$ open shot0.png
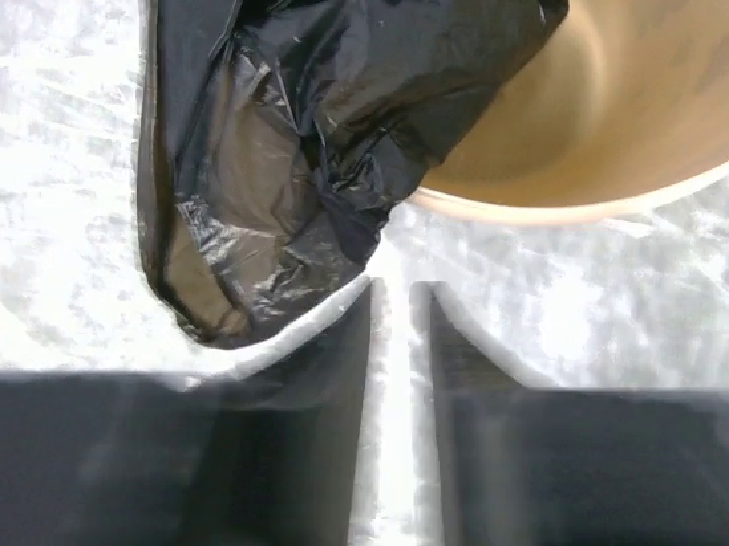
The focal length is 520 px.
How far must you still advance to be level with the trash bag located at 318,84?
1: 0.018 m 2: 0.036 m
2: 0.036 m
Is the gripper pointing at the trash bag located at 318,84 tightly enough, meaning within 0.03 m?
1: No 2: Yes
1: No
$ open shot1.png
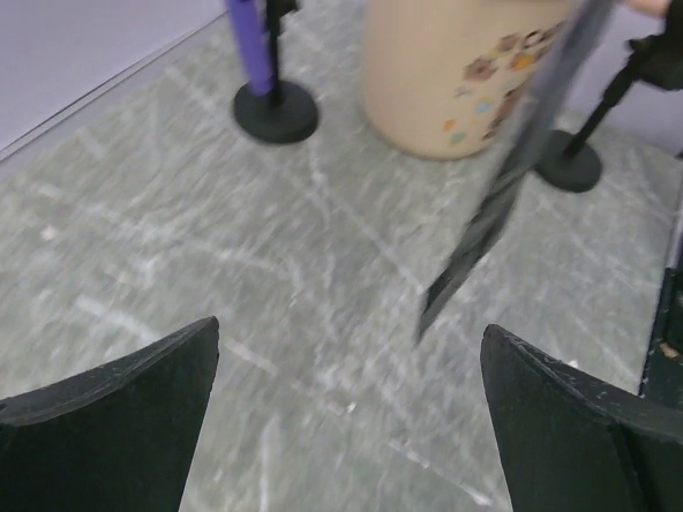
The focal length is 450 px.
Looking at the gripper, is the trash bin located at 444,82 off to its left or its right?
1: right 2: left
1: right
